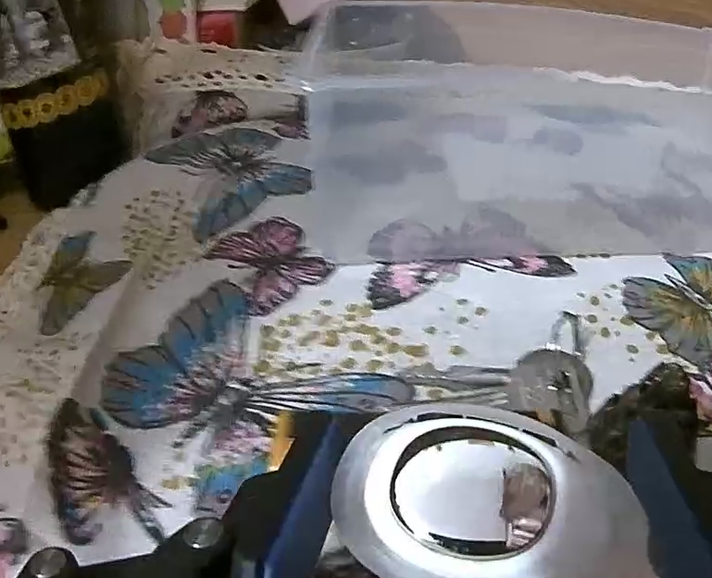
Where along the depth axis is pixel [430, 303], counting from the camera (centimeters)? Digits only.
19.4
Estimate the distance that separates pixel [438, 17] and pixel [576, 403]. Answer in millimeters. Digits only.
234
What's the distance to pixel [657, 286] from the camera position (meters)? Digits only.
0.194
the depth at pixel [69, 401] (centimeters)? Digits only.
15.2
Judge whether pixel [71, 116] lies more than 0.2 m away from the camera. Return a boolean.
True
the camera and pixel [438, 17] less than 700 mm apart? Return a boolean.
True
